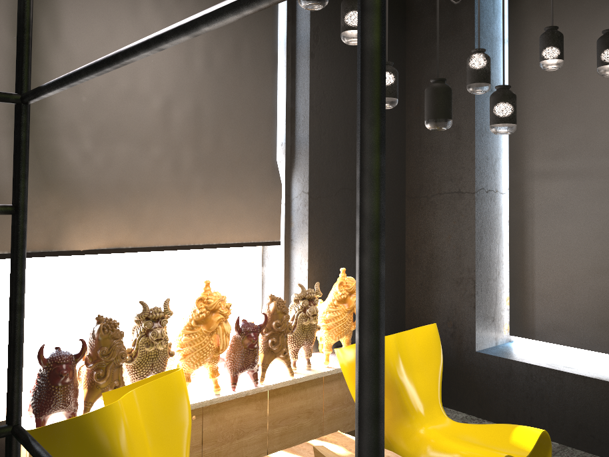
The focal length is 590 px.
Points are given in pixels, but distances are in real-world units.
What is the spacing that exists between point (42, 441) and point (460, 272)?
3.31 meters

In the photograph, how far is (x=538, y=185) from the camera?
4.60 meters

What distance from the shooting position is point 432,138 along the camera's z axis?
4814 millimetres

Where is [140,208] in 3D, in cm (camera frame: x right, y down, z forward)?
(-103, -13, 369)

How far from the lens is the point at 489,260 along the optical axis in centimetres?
468

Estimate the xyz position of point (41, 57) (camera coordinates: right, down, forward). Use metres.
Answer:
(-1.48, -0.96, 3.24)

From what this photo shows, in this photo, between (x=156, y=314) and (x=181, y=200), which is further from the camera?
(x=181, y=200)

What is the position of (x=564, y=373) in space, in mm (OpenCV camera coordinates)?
(1750, 972, 4074)

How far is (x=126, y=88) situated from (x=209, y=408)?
1964 millimetres

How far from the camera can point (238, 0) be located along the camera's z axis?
11.7 inches

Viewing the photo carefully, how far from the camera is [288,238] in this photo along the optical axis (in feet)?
14.7

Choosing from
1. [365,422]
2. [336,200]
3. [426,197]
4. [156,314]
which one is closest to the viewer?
[365,422]

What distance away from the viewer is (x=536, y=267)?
4635 mm

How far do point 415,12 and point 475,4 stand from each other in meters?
0.59

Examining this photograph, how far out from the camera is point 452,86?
15.3ft

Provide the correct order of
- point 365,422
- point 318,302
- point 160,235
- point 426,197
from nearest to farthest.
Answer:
point 365,422 < point 160,235 < point 318,302 < point 426,197

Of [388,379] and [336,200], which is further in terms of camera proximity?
[336,200]

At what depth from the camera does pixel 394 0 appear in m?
4.88

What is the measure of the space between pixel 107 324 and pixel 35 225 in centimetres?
81

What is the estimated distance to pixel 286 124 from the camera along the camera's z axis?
14.6ft

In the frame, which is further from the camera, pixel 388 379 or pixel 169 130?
pixel 169 130

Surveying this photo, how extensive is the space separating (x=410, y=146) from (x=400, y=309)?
1.38 m

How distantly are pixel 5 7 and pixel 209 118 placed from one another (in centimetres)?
139
